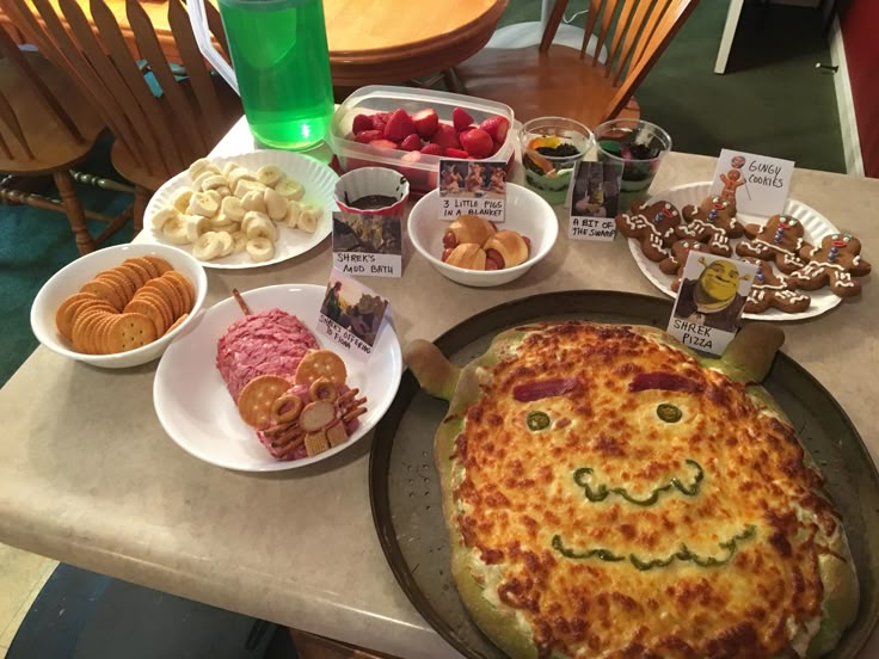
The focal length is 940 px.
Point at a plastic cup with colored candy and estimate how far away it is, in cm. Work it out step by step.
Location: (552, 154)
Endpoints: (544, 197), (560, 117)
Span in pixels = sqrt((560 - 544)**2 + (197 - 117)**2) = 82 px
Real span ~ 9.3 cm
Distance = focal length * real span / span in pixels = 940 * 9.3 / 82 = 106.6 cm
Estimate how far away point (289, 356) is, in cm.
85.4
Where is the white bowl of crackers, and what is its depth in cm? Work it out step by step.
Location: (120, 305)
Endpoints: (34, 330), (207, 279)
Span in pixels = sqrt((207 - 34)**2 + (330 - 279)**2) = 180 px
Real span ~ 16.9 cm
Distance = focal length * real span / span in pixels = 940 * 16.9 / 180 = 88.3 cm
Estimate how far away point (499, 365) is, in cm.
83.2
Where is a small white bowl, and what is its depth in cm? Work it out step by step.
Location: (85, 275)
Endpoints: (31, 324), (204, 273)
Span in pixels = sqrt((204 - 31)**2 + (324 - 273)**2) = 180 px
Real span ~ 17.2 cm
Distance = focal length * real span / span in pixels = 940 * 17.2 / 180 = 89.8 cm
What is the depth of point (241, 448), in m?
0.81
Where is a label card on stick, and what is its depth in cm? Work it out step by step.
Location: (711, 301)
Endpoints: (693, 348), (725, 257)
Span in pixels = sqrt((725 - 693)**2 + (348 - 257)**2) = 96 px
Real span ~ 8.8 cm
Distance = focal length * real span / span in pixels = 940 * 8.8 / 96 = 86.2 cm
